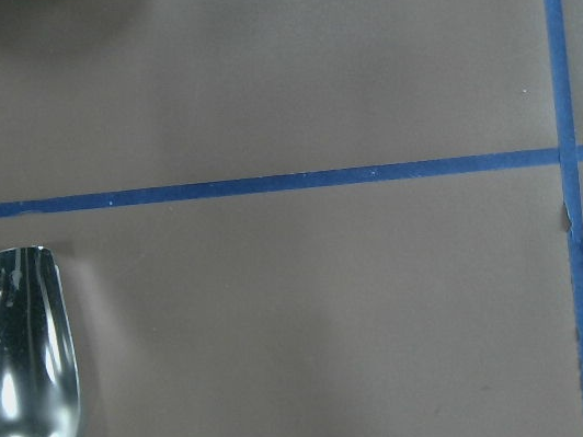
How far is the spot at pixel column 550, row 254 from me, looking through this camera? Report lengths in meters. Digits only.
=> 0.309
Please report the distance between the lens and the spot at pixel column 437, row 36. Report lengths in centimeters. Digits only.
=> 31.3
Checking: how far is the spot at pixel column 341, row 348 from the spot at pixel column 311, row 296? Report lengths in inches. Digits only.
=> 1.5
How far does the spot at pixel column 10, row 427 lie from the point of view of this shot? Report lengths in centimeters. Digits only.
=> 30.5
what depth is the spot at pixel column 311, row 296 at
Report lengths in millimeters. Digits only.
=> 321
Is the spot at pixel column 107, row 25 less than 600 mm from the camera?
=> yep
